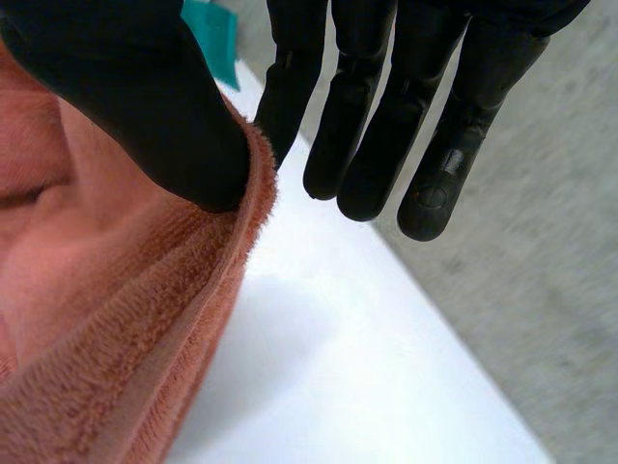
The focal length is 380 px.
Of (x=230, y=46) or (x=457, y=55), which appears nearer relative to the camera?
(x=457, y=55)

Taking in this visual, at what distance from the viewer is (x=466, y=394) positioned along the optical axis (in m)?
0.522

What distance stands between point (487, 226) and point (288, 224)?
0.318 meters

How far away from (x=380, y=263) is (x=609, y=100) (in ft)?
1.232

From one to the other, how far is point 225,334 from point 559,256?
1.587ft

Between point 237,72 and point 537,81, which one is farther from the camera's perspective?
point 237,72

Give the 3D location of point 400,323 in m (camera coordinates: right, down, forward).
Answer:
(0.132, 0.132, 0.530)

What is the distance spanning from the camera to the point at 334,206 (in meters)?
0.639

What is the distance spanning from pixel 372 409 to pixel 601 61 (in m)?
0.525

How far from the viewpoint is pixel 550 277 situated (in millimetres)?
546

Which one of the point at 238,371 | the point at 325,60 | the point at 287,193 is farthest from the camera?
the point at 325,60

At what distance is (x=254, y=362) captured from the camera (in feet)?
1.061

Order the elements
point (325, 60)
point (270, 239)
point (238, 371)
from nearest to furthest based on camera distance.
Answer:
point (238, 371), point (270, 239), point (325, 60)

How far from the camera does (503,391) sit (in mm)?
596

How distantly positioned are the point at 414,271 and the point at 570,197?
0.833 feet

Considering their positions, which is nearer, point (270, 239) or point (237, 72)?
point (270, 239)

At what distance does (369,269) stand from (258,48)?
54.5cm

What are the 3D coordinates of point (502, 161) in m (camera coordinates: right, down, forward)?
(0.296, -0.101, 0.569)

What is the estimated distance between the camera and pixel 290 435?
0.300 meters

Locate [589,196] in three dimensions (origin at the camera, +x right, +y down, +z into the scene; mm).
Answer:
(386, -44, 512)

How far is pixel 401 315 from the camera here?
0.543 metres

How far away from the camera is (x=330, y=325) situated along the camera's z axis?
0.423 meters

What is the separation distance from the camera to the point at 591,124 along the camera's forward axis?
1.655ft
